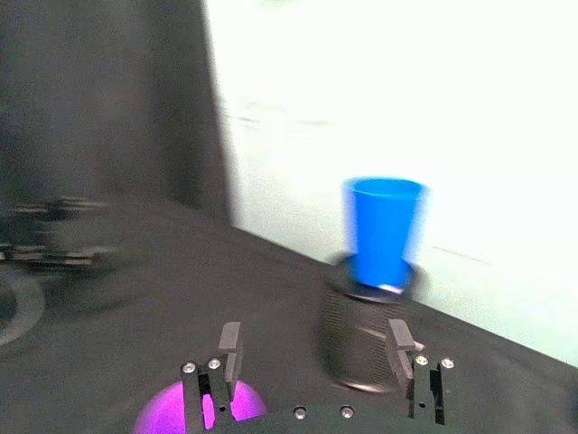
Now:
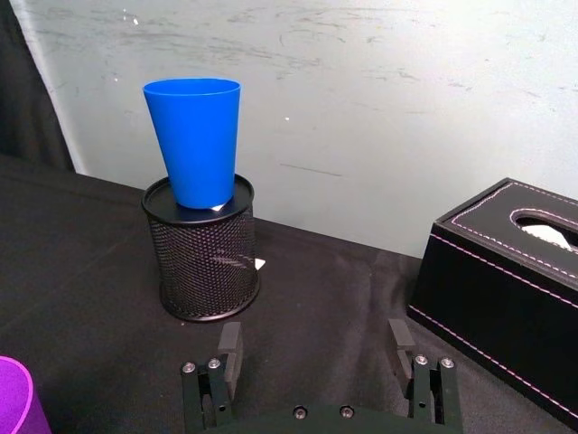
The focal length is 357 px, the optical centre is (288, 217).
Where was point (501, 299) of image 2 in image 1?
out of view
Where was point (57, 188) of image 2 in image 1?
[235, 243]
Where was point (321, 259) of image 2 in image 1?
[474, 352]
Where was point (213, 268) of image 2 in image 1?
[379, 344]
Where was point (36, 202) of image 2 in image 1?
[220, 252]
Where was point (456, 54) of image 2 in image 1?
out of view
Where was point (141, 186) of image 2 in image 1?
[285, 244]
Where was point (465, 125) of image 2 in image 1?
out of view
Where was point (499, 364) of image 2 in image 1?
out of view
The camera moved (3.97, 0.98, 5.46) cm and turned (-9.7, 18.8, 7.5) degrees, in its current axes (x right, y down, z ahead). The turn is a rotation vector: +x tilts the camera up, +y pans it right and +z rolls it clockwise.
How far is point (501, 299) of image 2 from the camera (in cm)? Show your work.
Same point in image 1: out of view, so can't triangulate
Depth ≈ 23.1 cm
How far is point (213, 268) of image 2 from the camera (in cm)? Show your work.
Same point in image 1: (379, 344)
Lens distortion: small
Without the rotation = (379, 344) rotated by (9.7, -18.8, -7.5) degrees = (269, 271)
Disparity in x = 269 - 213 = 56 px
Pixels from centre = 269 - 288 = -19 px
Depth = (focal length * move right - pixels from centre * move ahead) / disparity = (357 * 3.97 - (-19) * 5.46) / 56 = (1417.29 - (-103.74)) / 56 = 1521.03 / 56 = 27.2 cm
